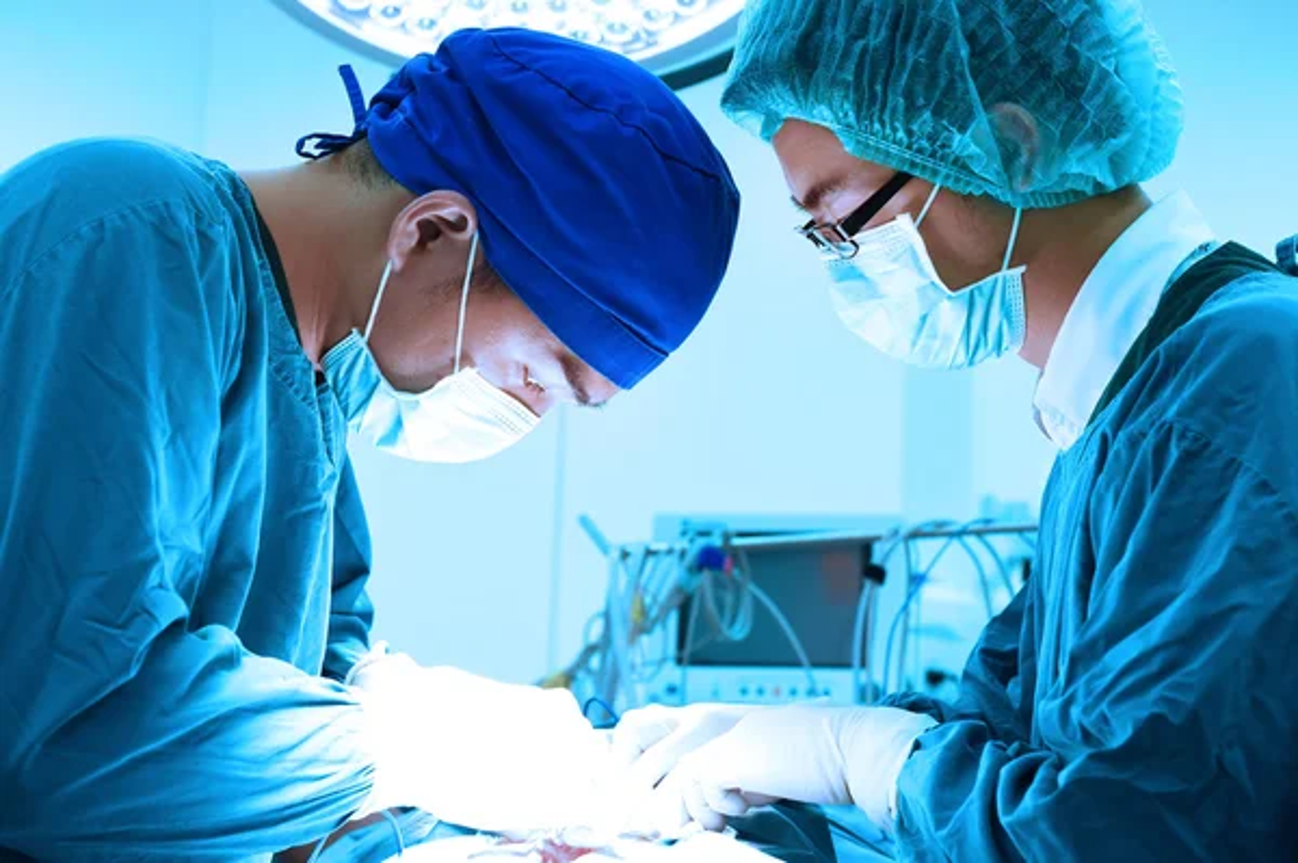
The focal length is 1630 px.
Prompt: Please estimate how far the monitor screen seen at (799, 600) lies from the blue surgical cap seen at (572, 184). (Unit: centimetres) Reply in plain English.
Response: That's roughly 96.4 cm.

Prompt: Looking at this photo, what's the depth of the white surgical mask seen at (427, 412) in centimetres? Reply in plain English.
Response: 106.0 cm, roughly.

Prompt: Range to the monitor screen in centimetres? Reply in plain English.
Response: Roughly 184.8 cm from the viewpoint.

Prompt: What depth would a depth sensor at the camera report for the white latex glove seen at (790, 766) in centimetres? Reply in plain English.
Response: 103.5 cm or so.

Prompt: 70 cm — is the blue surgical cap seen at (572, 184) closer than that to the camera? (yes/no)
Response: no

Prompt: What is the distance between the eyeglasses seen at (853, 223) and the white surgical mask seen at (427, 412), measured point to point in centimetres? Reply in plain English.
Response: About 30.1 cm.

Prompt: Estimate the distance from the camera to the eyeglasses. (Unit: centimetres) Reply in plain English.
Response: The depth is 104.1 cm.

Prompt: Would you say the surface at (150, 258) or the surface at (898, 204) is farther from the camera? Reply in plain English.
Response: The surface at (898, 204) is further away.

